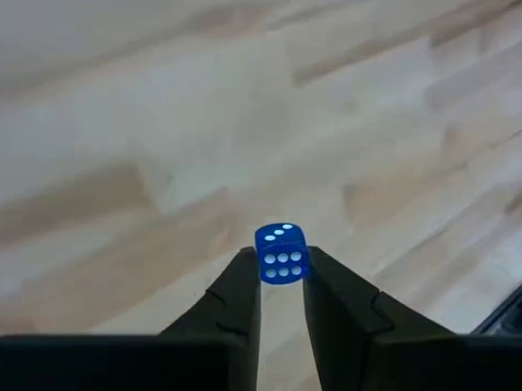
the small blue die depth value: 99mm
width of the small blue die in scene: 15mm
